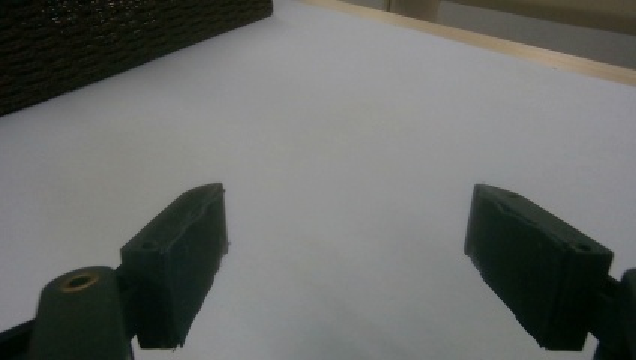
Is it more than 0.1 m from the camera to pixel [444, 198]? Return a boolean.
true
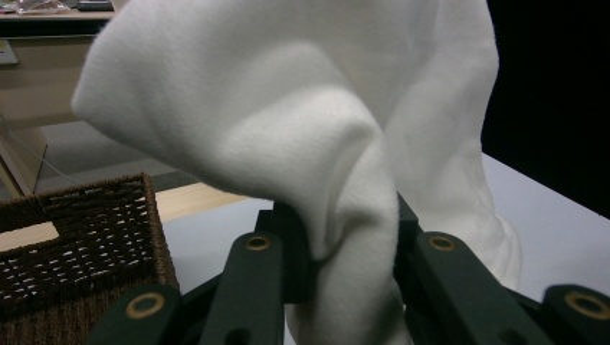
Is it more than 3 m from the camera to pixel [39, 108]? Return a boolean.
false
